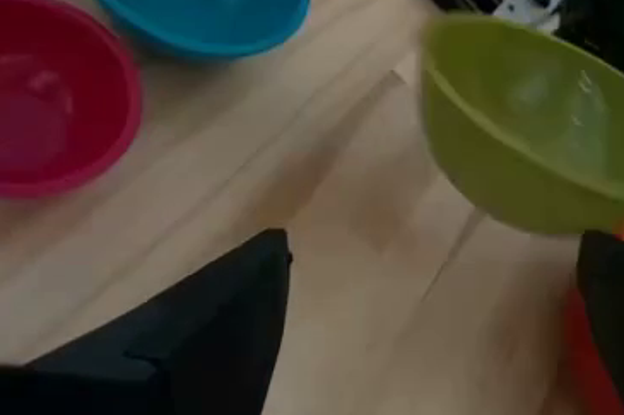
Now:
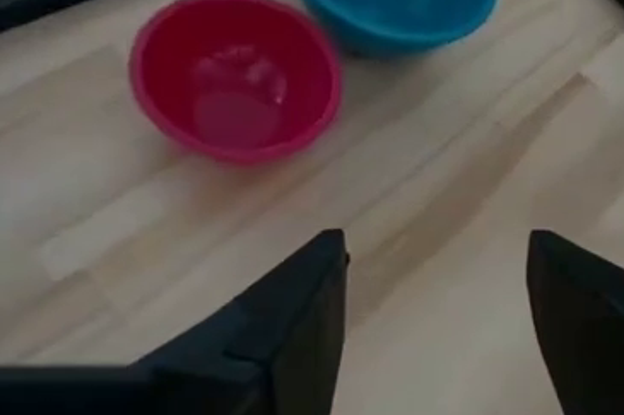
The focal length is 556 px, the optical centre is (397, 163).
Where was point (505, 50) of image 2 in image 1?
[319, 48]
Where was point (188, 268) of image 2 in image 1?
out of view
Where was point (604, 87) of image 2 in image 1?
[413, 86]
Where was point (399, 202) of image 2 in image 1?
[209, 217]
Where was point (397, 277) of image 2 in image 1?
hidden
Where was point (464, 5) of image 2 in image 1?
[276, 10]
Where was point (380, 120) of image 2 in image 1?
[187, 129]
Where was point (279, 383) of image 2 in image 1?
on the gripper
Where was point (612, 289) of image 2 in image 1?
on the gripper
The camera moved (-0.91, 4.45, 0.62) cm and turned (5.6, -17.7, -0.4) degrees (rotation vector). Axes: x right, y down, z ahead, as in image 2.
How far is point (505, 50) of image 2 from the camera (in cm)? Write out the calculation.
Same point in image 1: (319, 48)
Lens distortion: small
Corrected for the turn = (319, 48) rotated by (-5.6, 17.7, 0.4) degrees = (493, 104)
Parallax in y = 104 - 50 = 54 px
Pixels from centre = 104 - 163 = -59 px
Depth = (focal length × move down - pixels from centre × move ahead) / parallax = (556 × 4.45 - (-59) × 0.62) / 54 = (2474.2 - (-36.58)) / 54 = 2510.78 / 54 = 46.5 cm
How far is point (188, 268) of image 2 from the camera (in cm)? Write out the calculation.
Same point in image 1: out of view, so can't triangulate
Estimated depth ≈ 30.2 cm
